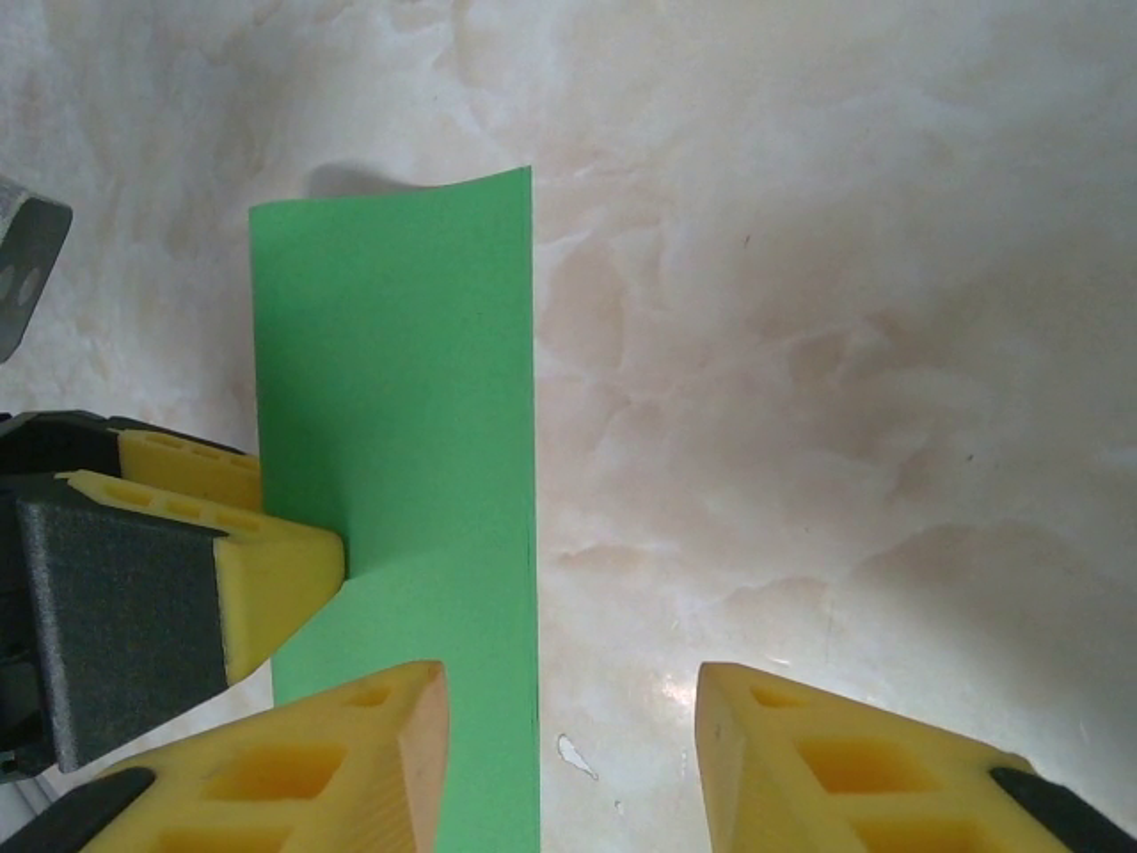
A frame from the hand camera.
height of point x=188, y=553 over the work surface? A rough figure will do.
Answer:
55mm.
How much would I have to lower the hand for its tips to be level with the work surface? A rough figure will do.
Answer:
44mm.
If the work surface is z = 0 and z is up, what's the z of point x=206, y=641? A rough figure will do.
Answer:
52mm.
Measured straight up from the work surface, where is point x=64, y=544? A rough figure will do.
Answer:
75mm.
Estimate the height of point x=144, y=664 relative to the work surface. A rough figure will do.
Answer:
63mm.
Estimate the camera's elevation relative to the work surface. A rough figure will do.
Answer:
113mm.
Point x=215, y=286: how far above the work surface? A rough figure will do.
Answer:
0mm.
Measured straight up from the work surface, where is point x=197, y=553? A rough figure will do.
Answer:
54mm.
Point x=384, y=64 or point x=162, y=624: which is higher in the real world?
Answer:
Point x=162, y=624.
